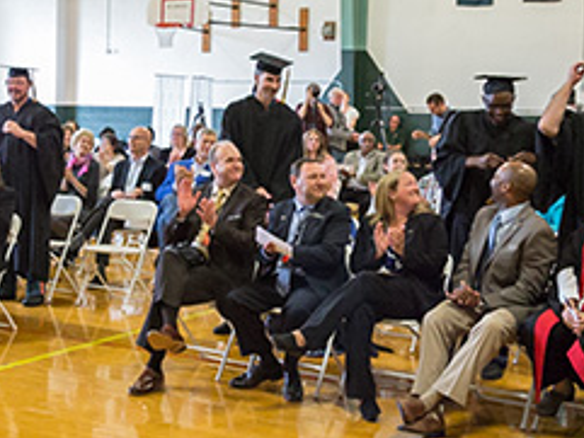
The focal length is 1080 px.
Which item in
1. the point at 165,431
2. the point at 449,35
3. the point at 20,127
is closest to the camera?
the point at 165,431

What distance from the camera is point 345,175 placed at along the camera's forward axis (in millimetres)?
9128

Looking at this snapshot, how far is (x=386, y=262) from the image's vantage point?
5663 mm

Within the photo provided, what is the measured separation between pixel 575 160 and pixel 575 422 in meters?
1.50

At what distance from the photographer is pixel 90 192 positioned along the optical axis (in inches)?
354

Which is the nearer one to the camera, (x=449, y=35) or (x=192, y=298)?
(x=192, y=298)

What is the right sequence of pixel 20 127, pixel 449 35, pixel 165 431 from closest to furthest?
pixel 165 431 → pixel 20 127 → pixel 449 35

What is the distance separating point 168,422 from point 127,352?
1.42 metres

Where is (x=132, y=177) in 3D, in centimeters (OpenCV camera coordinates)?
(-135, -35, 915)

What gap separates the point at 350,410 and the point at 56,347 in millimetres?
1850

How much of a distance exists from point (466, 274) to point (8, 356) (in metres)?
2.45

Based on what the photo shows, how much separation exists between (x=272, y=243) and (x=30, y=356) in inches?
62.7

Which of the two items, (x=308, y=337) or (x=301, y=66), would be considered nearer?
(x=308, y=337)

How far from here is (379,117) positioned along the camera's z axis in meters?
14.5

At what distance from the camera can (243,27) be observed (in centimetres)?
1528

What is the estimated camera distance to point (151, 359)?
17.7ft

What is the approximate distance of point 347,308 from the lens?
5.16 meters

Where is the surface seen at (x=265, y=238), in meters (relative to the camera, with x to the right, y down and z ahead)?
(-0.14, 0.09, 5.36)

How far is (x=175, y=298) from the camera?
209 inches

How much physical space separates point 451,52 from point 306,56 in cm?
194

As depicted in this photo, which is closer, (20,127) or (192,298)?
(192,298)

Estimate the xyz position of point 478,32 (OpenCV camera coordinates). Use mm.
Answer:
(2247, -2323, 14034)

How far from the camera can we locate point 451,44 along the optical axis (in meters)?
14.2
